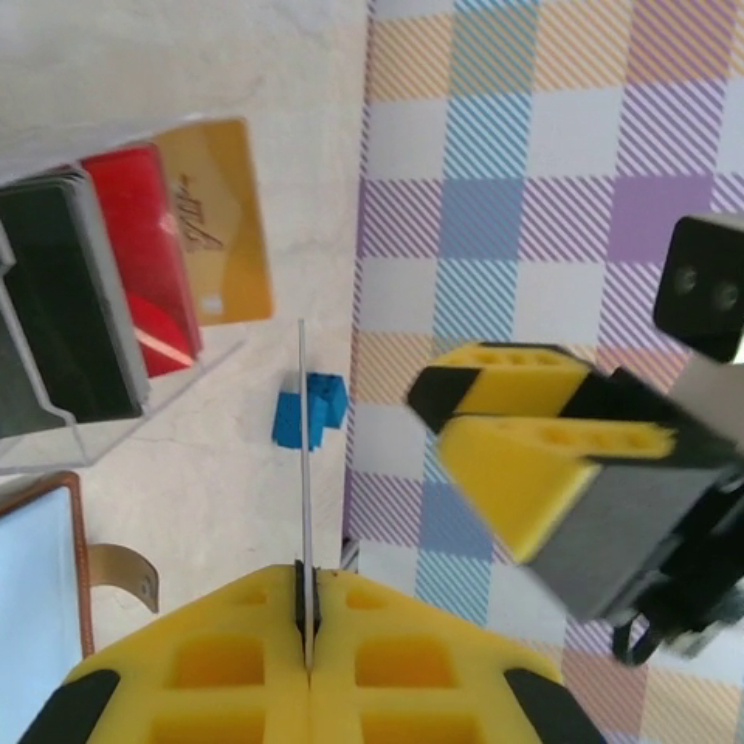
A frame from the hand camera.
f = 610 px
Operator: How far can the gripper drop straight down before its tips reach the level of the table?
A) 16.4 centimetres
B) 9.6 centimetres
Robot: A
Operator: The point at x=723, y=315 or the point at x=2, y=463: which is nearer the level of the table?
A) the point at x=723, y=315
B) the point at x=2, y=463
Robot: B
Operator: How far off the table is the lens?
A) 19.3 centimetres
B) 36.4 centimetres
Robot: A
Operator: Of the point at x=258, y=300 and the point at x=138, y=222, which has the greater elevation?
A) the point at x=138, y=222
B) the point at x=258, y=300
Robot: B
